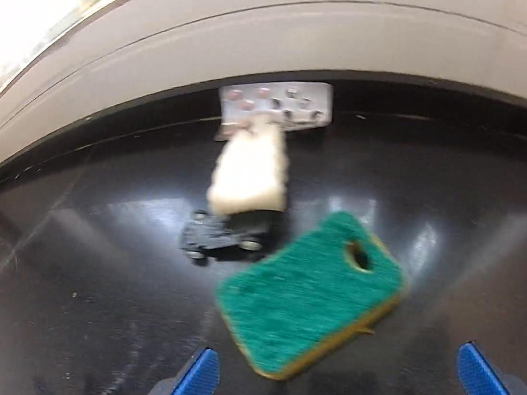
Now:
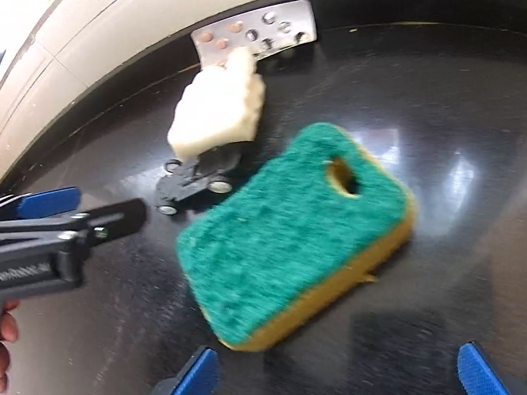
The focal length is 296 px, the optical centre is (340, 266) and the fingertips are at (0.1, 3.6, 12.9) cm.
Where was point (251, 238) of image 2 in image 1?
[286, 294]
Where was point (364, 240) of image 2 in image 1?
[373, 303]
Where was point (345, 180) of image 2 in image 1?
[358, 257]
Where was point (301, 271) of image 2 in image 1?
[326, 322]
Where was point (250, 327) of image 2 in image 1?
[284, 360]
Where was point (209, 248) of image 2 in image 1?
[250, 296]
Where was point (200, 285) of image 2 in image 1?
[241, 325]
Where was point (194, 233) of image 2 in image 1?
[235, 283]
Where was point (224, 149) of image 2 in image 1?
[255, 213]
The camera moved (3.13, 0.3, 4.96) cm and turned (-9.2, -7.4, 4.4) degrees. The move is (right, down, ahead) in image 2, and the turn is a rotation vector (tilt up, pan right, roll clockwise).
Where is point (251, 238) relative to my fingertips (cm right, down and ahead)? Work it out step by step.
Match in image 1: (286, 294)
Lens distortion: small
With the camera's turn undone = (286, 294) rotated by (9.2, 7.4, -4.4) degrees = (325, 249)
Disparity in x = 325 - 251 = 74 px
Pixels from centre = 325 - 340 = -15 px
Depth = (focal length * move right - pixels from centre * move ahead) / disparity = (296 * 3.13 - (-15) * 4.96) / 74 = (926.48 - (-74.4)) / 74 = 1000.88 / 74 = 13.5 cm
Right of the camera = (x - centre x) * depth / focal length = (251 - 340) * 13.5 / 296 = -4.1 cm
Down from the camera = (y - centre y) * depth / focal length = (238 - 266) * 13.5 / 296 = -1.3 cm
Offset = (right, down, depth) - fingertips = (-4.1, -1.3, 13.5) - (0.1, 3.6, 12.9) = (-4.2, -4.9, 0.6) cm
Between the fingers? no
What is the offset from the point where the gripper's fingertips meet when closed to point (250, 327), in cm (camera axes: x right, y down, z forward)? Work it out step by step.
Match in image 1: (284, 360)
Lens distortion: small
With the camera's turn undone = (284, 360) rotated by (9.2, 7.4, -4.4) degrees = (329, 311)
Disparity in x = 329 - 250 = 79 px
Pixels from centre = 329 - 340 = -11 px
Depth = (focal length * move right - pixels from centre * move ahead) / disparity = (296 * 3.13 - (-11) * 4.96) / 79 = (926.48 - (-54.56)) / 79 = 981.04 / 79 = 12.4 cm
Right of the camera ≈ -4.0 cm
Down from the camera ≈ 2.7 cm
Offset = (right, down, depth) - fingertips = (-4.0, 2.7, 12.4) - (0.1, 3.6, 12.9) = (-4.1, -0.9, -0.5) cm
Between the fingers? maybe
